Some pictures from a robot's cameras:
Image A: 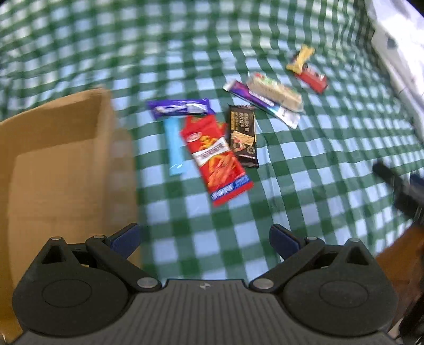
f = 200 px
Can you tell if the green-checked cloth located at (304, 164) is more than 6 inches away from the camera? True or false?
True.

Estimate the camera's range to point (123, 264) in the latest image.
2.7 inches.

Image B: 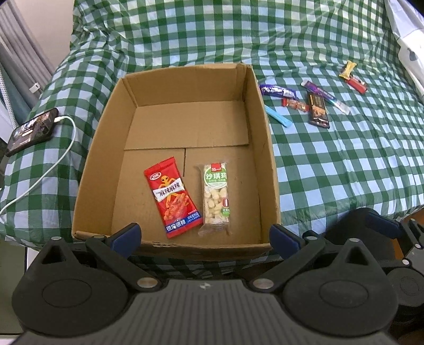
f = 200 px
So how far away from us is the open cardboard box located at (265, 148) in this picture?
11.0 inches.

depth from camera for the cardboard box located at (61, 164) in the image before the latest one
10.6 inches.

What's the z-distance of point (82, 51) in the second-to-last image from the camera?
13.9 inches.

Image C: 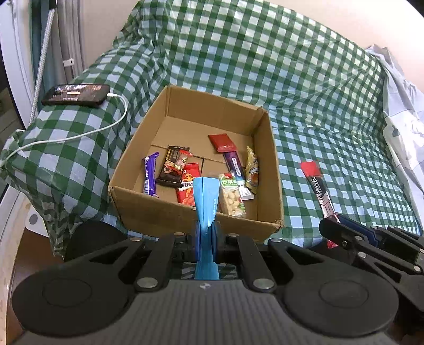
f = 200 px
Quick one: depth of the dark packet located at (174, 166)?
16.4 inches.

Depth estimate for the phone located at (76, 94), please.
13.0 inches.

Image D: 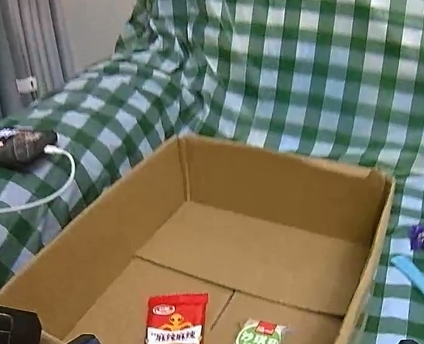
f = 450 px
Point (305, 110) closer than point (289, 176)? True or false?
False.

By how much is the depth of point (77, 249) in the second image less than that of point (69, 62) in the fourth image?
45.4 inches.

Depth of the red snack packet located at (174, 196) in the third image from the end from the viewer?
13.1 inches.

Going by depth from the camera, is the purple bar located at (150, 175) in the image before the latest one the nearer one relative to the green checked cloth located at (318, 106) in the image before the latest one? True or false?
True.

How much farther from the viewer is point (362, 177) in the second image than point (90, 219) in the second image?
2.8 inches.

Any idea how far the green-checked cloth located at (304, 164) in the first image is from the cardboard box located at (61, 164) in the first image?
16.7 inches.

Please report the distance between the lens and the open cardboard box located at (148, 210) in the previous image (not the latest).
11.3 inches.

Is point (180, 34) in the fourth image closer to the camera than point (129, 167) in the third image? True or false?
False.

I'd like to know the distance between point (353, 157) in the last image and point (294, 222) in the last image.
9.3 inches.

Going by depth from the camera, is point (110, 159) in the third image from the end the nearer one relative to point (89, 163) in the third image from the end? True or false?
False.

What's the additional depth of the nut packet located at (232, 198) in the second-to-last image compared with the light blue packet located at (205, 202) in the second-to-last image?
9.1 inches.

